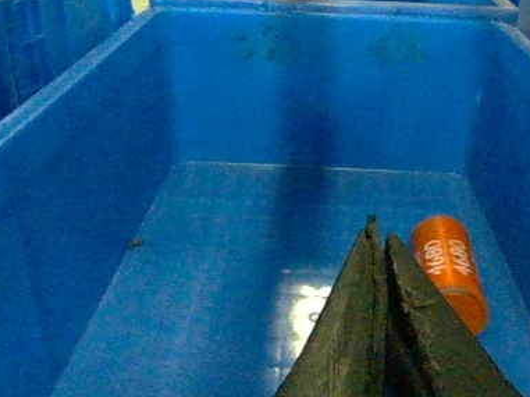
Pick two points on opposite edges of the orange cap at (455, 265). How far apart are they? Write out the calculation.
True span ≈ 8.1 cm
Edge pixels: (426, 219), (488, 318)
Span in the image = √((488 - 426)² + (318 - 219)²) = 117 px
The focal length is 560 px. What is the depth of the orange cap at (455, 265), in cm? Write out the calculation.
Depth = focal length · true span / span in the image = 560 · 8.1 / 117 = 38.8 cm
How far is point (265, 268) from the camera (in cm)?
43.2
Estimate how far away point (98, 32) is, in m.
0.834
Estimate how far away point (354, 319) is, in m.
0.074
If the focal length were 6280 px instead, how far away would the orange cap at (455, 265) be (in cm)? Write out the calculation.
Depth = focal length · true span / span in the image = 6280 · 8.1 / 117 = 434.8 cm
